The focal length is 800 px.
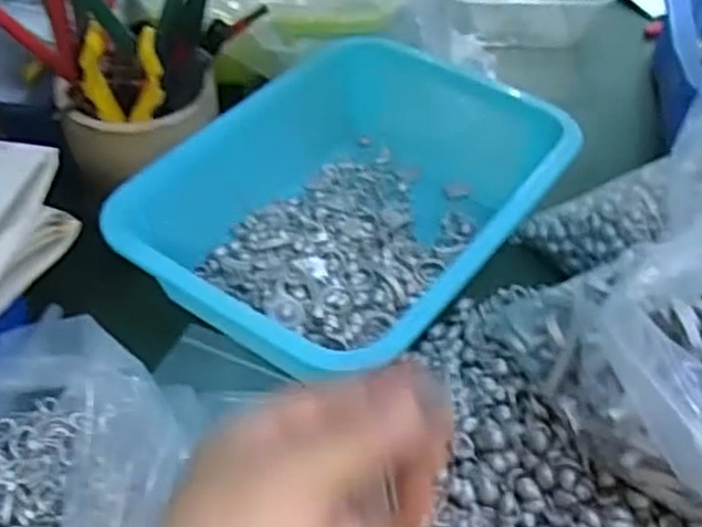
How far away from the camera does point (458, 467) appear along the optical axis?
381 mm

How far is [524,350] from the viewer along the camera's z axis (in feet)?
1.329

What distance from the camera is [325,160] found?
1.900ft

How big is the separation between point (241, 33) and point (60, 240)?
8.15 inches

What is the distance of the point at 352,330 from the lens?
1.543 feet

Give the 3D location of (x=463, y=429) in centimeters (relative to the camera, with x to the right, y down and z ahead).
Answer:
(5.5, 8.1, 39.0)

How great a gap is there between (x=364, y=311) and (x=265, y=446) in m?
0.226

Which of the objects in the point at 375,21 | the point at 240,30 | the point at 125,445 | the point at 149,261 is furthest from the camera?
the point at 375,21

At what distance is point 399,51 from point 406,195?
10.2 centimetres

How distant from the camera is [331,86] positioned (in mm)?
574

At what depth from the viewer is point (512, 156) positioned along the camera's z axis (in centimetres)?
56.1

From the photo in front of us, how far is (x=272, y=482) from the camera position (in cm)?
23.1

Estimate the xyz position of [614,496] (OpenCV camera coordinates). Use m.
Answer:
(0.118, 0.104, 0.359)

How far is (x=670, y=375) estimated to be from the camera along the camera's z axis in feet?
1.091

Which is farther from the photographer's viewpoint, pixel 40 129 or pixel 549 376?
pixel 40 129

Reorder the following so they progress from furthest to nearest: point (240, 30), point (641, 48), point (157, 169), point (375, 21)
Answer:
point (641, 48), point (375, 21), point (240, 30), point (157, 169)

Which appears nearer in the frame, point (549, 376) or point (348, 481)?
point (348, 481)

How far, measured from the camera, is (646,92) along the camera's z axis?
68.0 centimetres

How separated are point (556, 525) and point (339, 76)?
1.133 ft

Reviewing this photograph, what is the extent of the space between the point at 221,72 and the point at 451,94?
0.570 feet

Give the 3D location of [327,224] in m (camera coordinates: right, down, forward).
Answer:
(-0.015, -0.026, 0.531)

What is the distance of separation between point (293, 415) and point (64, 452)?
16.1 centimetres

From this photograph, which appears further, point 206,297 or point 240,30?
point 240,30
